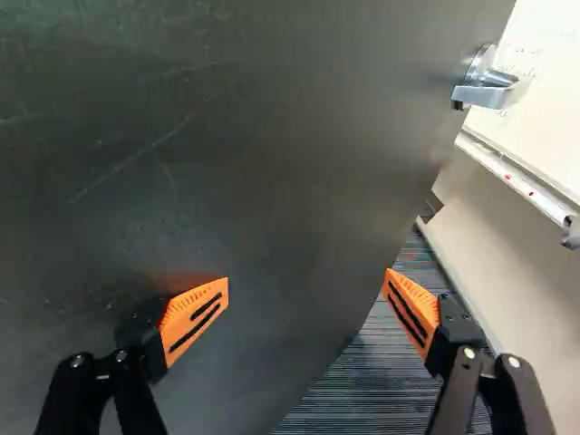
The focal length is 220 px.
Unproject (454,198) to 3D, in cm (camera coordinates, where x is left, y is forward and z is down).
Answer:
(-95.7, 131.2, -18.0)

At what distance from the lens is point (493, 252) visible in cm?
99.9

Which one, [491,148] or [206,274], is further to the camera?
[491,148]

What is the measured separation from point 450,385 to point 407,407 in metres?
1.006

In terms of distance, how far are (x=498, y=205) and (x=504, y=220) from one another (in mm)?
85

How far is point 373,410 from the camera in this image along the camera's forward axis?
796 mm

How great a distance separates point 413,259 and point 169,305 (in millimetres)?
1442

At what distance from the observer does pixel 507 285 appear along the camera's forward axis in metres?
0.913

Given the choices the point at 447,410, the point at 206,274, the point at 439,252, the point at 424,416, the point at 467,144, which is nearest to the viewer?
the point at 447,410

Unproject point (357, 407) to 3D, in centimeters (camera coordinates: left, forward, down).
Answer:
(-22.4, 80.5, 68.1)

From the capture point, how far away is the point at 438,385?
33.66 inches

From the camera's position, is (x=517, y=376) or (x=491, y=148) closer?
(x=517, y=376)

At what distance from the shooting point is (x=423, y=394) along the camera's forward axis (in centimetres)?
83.3

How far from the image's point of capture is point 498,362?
103 millimetres

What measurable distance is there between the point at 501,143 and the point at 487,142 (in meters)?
0.055

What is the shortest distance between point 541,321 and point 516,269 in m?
0.209

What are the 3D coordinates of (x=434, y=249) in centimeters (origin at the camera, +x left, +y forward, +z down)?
(-82.1, 129.3, 13.4)

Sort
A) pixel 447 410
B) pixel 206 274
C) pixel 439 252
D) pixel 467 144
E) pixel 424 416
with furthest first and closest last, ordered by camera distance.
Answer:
pixel 439 252
pixel 467 144
pixel 424 416
pixel 206 274
pixel 447 410

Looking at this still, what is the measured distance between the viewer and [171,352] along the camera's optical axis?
12.1cm

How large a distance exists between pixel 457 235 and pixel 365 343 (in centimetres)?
81.2

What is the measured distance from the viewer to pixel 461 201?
4.081 feet

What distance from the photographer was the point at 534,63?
0.704 metres

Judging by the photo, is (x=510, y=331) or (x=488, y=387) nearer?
(x=488, y=387)
